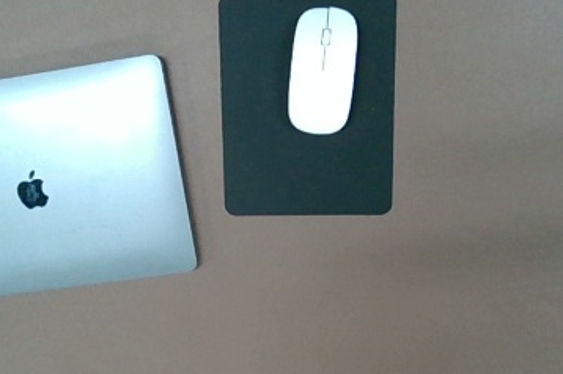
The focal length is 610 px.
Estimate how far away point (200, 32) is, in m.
0.569
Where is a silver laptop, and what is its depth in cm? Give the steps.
Position in the image: (36, 181)
Opposite edges: (12, 79), (46, 288)
Size in pixels = sqrt((46 - 12)**2 + (288 - 79)**2) = 212 px
True size ~ 20.9 cm
Distance from the camera = focal length * true size / size in pixels = 610 * 20.9 / 212 = 60.1 cm
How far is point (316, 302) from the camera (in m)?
0.622
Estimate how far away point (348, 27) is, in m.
0.547
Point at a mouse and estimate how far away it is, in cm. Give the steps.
Position in the image: (326, 38)
Opposite edges: (317, 134), (328, 6)
Size in pixels = sqrt((328 - 317)**2 + (134 - 6)**2) = 128 px
True size ~ 11.4 cm
Distance from the camera = focal length * true size / size in pixels = 610 * 11.4 / 128 = 54.3 cm
